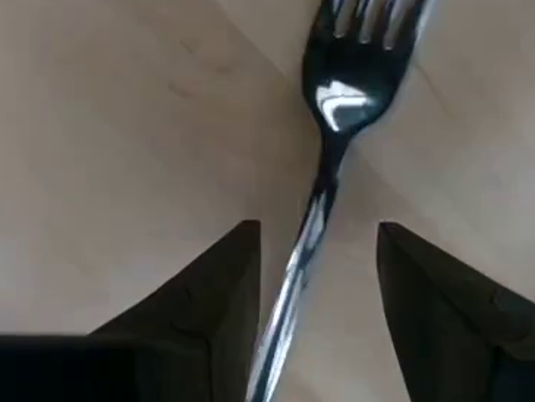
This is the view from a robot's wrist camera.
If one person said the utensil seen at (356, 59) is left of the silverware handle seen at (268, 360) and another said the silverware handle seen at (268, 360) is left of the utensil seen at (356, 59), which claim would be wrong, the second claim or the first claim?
the first claim
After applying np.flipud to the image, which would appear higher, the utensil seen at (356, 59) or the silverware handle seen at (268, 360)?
the silverware handle
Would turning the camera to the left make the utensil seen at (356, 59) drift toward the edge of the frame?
yes
